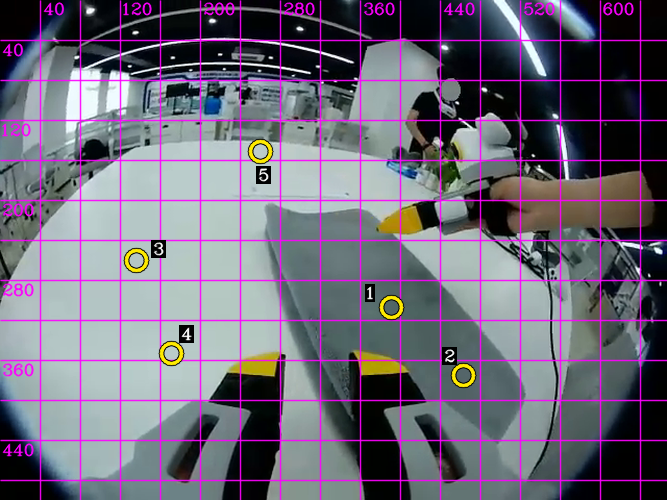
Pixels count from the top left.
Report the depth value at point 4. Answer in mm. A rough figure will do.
128 millimetres.
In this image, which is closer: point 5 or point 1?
Point 1.
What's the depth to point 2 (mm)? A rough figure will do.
149 millimetres.
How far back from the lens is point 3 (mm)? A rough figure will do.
186 millimetres.
